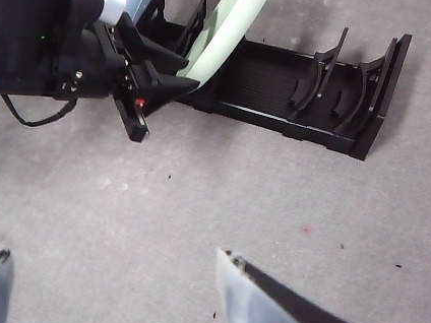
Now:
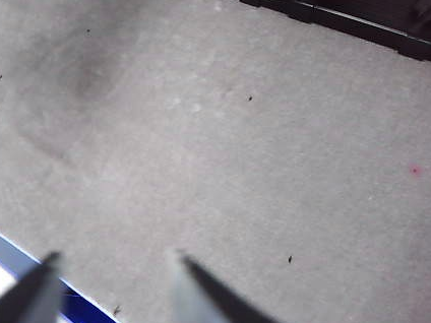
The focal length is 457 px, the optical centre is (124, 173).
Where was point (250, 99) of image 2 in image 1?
[169, 177]
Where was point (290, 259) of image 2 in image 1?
[214, 315]
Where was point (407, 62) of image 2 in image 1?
[290, 142]
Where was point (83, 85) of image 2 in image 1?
[22, 171]
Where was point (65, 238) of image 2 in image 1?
[10, 316]
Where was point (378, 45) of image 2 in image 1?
[266, 129]
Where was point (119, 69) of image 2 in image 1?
[54, 156]
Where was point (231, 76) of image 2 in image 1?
[152, 158]
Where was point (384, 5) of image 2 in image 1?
[268, 98]
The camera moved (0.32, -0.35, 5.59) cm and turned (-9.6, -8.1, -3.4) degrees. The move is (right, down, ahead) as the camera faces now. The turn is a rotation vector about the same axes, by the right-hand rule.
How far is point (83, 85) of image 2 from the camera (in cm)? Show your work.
Match in image 1: (22, 171)
Lens distortion: small
Without the rotation = (22, 171) rotated by (9.6, 8.1, 3.4) degrees = (90, 90)
Disparity in x = 90 - 83 = 7 px, too small to triangulate
Depth: about 52.6 cm
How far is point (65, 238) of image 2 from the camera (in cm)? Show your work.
Match in image 1: (10, 316)
Lens distortion: small
Without the rotation = (10, 316) rotated by (9.6, 8.1, 3.4) degrees = (74, 228)
Disparity in y = 228 - 238 = -10 px
Pixels from centre = 228 - 173 = 55 px
Depth = (focal length * move down - pixels from centre * move ahead) / disparity = (457 * (-0.35) - 55 * 5.59) / (-10) = (-159.95 - 307.45) / (-10) = -467.4 / (-10) = 46.7 cm
